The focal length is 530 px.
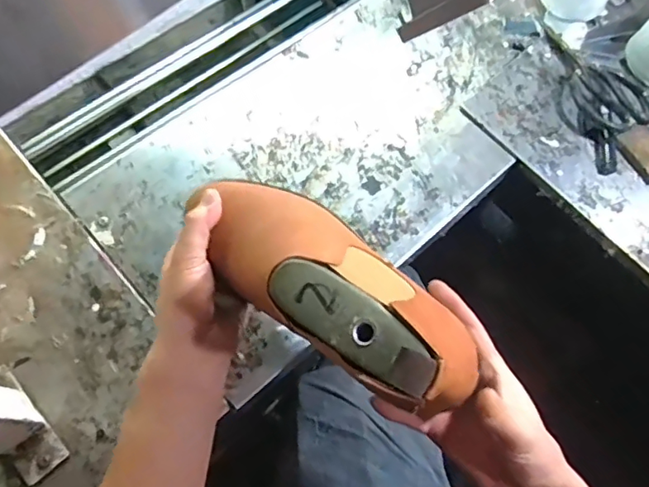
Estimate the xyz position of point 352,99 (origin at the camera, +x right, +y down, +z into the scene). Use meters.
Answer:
(0.035, -0.174, 0.641)

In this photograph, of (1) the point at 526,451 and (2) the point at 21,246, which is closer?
(1) the point at 526,451

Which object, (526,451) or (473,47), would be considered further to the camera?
(473,47)

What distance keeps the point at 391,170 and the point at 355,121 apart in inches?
3.05

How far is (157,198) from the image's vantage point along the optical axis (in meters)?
0.580

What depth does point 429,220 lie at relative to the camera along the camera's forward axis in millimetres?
585

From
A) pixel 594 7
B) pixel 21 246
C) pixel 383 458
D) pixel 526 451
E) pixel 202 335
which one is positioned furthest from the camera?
pixel 594 7

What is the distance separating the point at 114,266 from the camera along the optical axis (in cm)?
54.8

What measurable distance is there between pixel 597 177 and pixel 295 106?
0.366 m

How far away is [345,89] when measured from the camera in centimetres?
64.7

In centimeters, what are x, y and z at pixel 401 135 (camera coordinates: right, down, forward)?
(9.2, -12.8, 62.5)

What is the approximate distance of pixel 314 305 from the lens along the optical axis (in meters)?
0.306

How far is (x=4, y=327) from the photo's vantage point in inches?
20.43

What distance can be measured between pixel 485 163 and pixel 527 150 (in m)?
0.051

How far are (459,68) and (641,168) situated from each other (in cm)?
24.9

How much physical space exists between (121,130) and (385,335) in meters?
0.737

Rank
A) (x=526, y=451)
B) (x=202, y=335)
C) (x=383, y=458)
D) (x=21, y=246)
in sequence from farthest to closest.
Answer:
(x=383, y=458)
(x=21, y=246)
(x=202, y=335)
(x=526, y=451)

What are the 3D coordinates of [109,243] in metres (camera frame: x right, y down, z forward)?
(-0.224, 0.000, 0.559)

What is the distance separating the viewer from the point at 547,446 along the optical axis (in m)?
0.402

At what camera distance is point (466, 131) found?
629 mm

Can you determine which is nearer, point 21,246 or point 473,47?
point 21,246

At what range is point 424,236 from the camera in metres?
0.579

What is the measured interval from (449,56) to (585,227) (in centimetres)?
27.3
